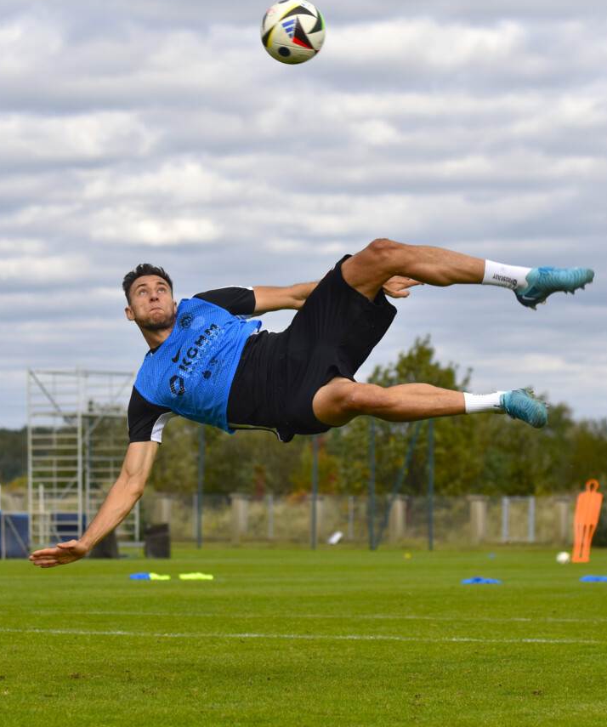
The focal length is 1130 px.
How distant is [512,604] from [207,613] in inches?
145

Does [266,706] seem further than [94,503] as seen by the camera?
No

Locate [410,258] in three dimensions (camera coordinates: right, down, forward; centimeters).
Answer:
(59, -58, 628)

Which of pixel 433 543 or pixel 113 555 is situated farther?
pixel 433 543

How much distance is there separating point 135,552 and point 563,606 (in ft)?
75.2

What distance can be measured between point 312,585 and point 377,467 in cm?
2989

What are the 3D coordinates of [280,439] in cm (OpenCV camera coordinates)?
(-15, 48, 723)

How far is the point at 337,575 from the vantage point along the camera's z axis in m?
19.9

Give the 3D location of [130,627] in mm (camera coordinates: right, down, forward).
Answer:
(-1462, 2227, 9574)

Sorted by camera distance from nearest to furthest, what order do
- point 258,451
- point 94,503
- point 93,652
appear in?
point 93,652 < point 94,503 < point 258,451

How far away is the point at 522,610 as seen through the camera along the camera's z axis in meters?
11.9

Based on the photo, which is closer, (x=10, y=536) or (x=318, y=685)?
(x=318, y=685)

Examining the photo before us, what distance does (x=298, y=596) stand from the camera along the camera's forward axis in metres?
13.9

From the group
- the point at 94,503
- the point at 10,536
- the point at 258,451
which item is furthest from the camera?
the point at 258,451

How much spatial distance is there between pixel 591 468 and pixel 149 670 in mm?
55298

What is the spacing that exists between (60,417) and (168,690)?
27.5m

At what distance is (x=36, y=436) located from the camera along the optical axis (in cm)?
3285

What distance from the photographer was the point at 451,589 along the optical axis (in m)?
15.6

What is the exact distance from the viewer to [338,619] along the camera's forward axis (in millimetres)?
10530

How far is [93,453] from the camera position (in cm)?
4042

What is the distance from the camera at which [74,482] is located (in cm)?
3595

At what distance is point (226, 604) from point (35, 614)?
2.45m

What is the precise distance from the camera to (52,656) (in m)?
7.35
